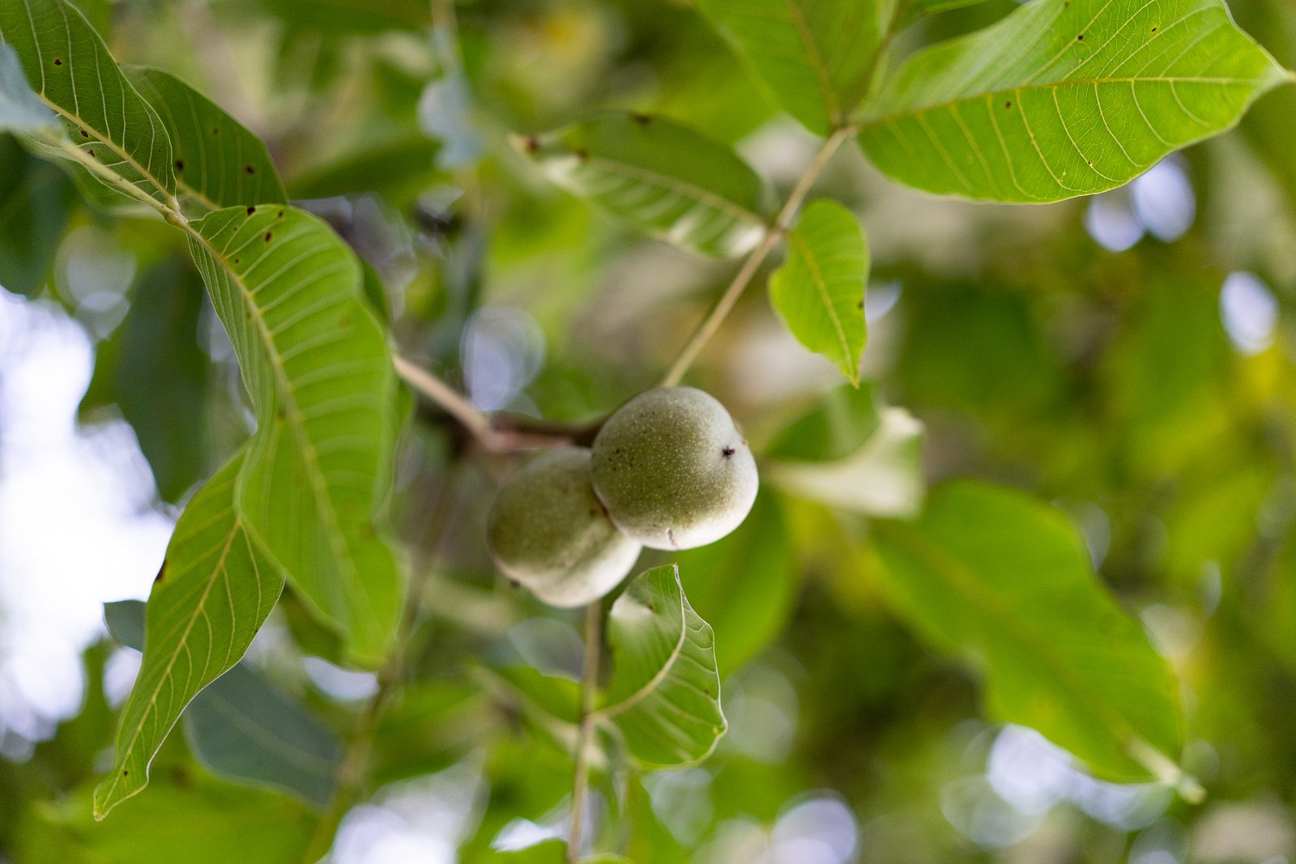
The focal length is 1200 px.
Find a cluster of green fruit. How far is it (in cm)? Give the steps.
Position in the image: (624, 496)
Opposite edges: (496, 563), (740, 434)
Size in the image = √((740 - 496)² + (563 - 434)²) = 276 px
Physical size ≈ 7.4 cm
Depth = focal length × physical size / size in the image = 1200 × 7.4 / 276 = 32.2 cm
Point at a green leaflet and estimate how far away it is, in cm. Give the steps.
Position in the image: (310, 410)
Opposite edges: (263, 209), (368, 663)
Size in the image = √((368 - 263)² + (663 - 209)²) = 466 px
Physical size ≈ 10.0 cm
Depth = focal length × physical size / size in the image = 1200 × 10.0 / 466 = 25.8 cm
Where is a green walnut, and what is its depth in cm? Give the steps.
Position in the image: (674, 469)
Opposite edges: (612, 414), (736, 526)
Size in the image = √((736 - 612)² + (526 - 414)²) = 167 px
Physical size ≈ 4.4 cm
Depth = focal length × physical size / size in the image = 1200 × 4.4 / 167 = 31.6 cm
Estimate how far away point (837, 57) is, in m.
0.356
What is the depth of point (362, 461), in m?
0.254
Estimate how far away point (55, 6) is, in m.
0.281
